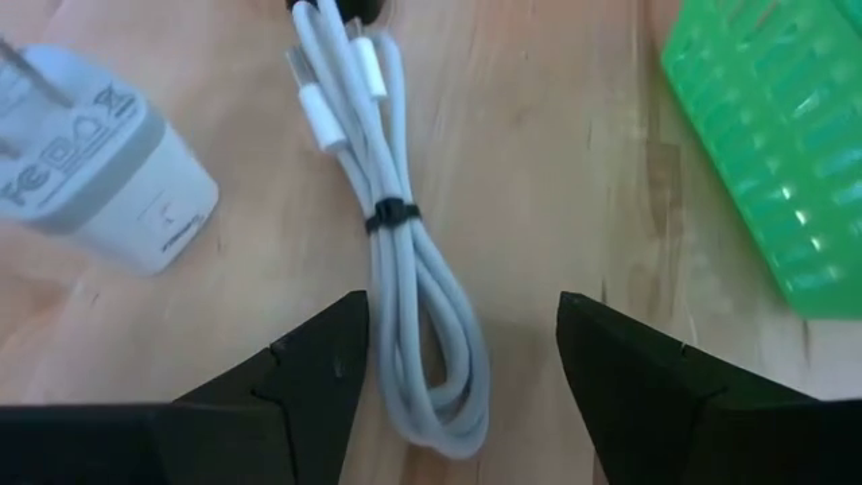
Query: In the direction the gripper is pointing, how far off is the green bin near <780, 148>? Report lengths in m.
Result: Estimated 0.009 meters.
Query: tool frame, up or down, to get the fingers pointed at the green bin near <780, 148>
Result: Move up.
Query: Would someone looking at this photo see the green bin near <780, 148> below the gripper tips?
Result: No.
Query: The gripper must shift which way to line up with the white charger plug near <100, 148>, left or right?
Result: Pretty sure it's left.
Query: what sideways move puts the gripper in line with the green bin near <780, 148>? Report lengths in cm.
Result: Maybe 7.3 centimeters to the right.
